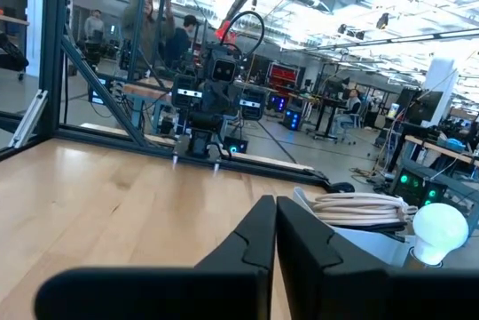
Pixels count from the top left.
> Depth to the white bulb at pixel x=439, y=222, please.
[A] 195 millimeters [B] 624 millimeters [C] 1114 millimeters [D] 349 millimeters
[D]
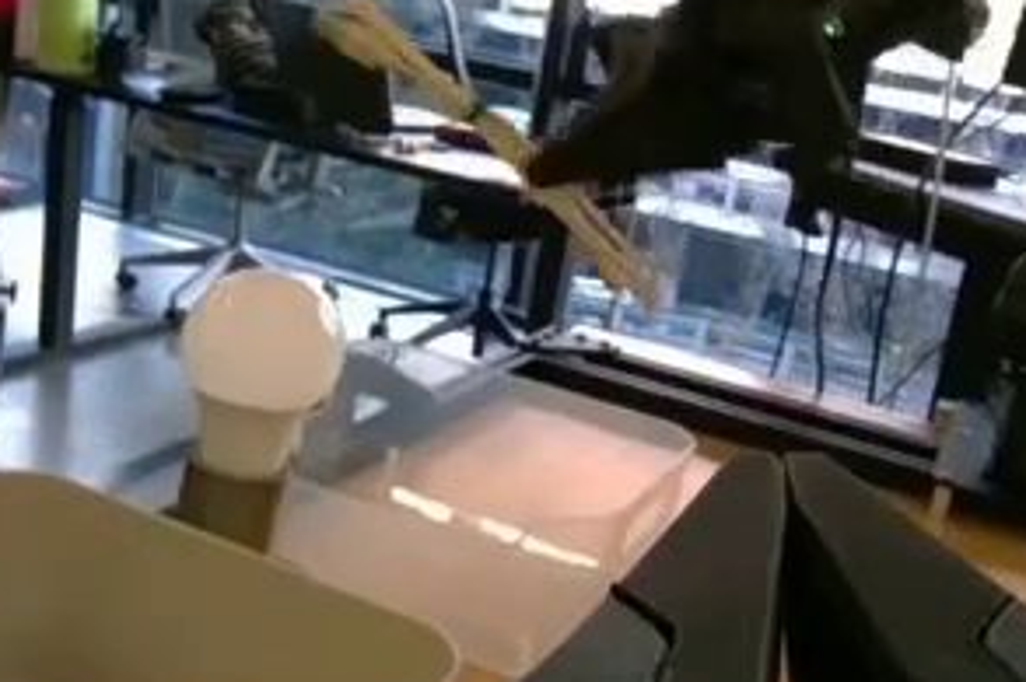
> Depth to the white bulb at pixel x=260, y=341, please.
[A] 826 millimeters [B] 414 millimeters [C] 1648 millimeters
[B]
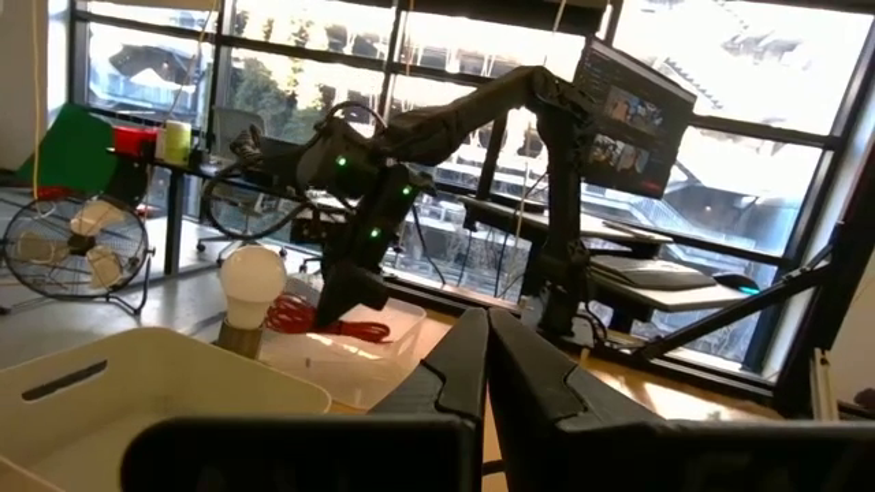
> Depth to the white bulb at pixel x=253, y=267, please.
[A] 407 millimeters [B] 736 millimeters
[A]
